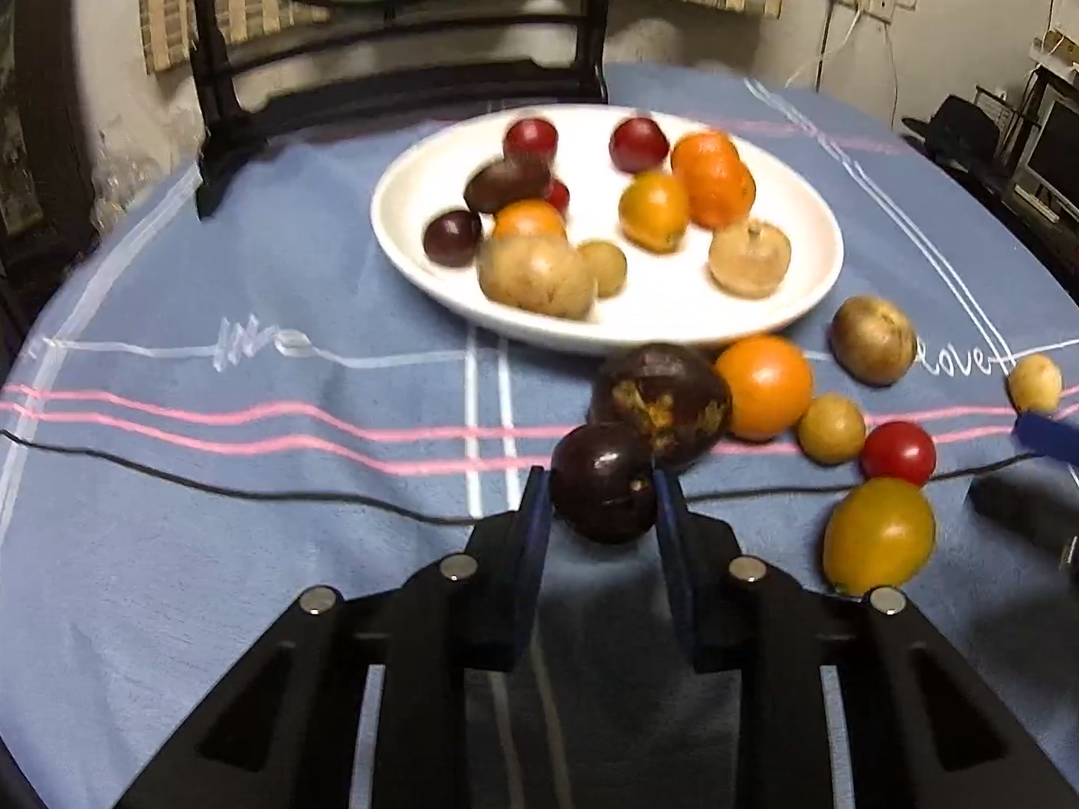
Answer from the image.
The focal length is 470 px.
- spatial distance the small dark purple round fruit at pixel (602, 493) to the dark maroon fruit at pixel (636, 144): 25 cm.
